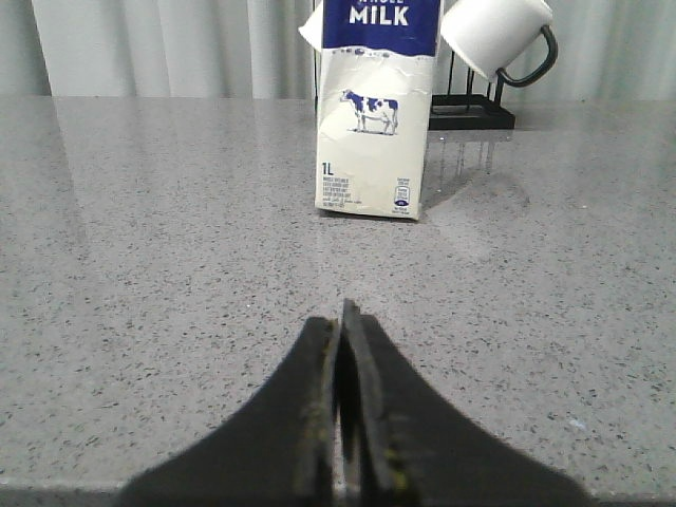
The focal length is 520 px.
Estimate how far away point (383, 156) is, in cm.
34.0
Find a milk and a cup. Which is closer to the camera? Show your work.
Milk: at (378, 42), depth ≈ 31.4 cm
Cup: at (489, 32), depth ≈ 51.9 cm
Compare the depths: 31.4 < 51.9
Closer: milk
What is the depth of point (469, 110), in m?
0.663
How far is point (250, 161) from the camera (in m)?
0.491
